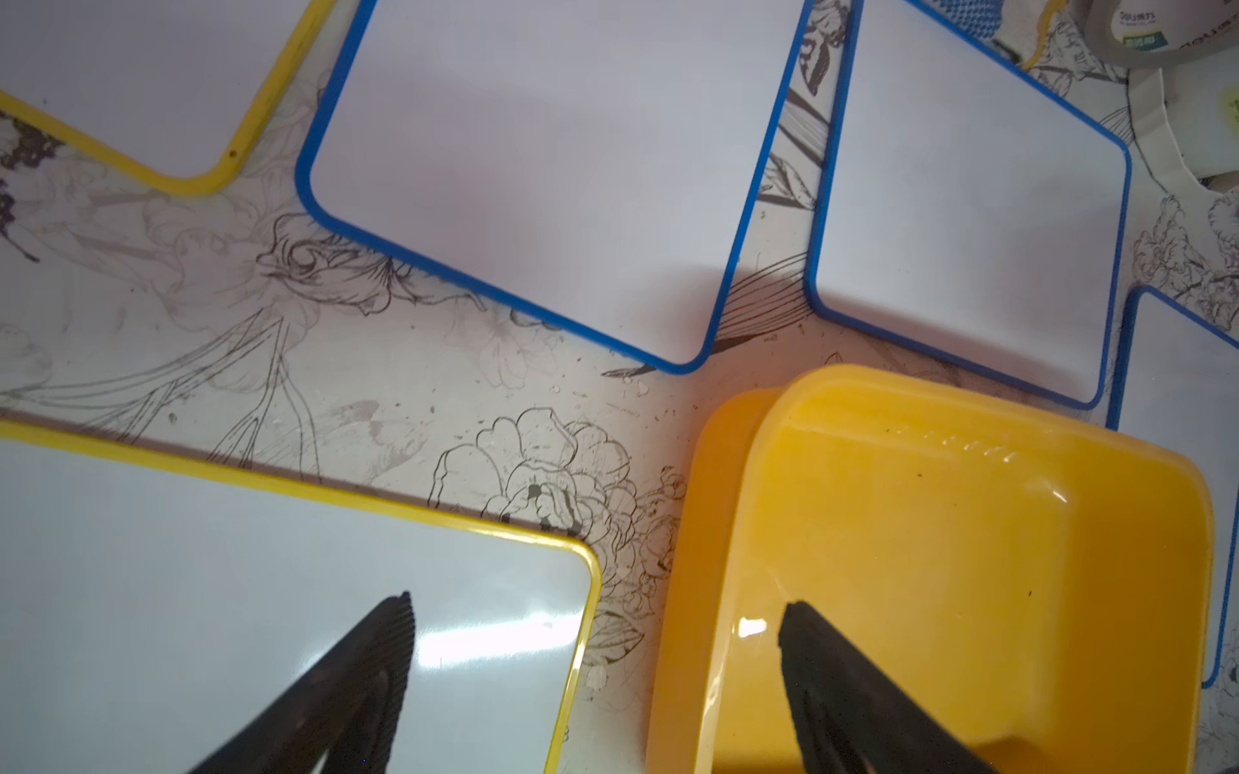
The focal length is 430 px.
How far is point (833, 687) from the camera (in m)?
0.075
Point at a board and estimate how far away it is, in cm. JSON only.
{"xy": [187, 578], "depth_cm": 17.5}
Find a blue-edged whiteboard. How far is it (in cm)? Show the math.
Location: (539, 143)
Opposite edges: (336, 66), (757, 190)
Size in the image = sqrt((757 - 336)^2 + (190 - 66)^2) = 439 px
True size: about 21.6 cm
Distance = focal length * true size / size in the image = 430 * 21.6 / 439 = 21.2 cm
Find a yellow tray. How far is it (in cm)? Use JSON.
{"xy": [996, 538], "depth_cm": 31.1}
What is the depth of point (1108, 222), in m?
0.350
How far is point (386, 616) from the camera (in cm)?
8.6
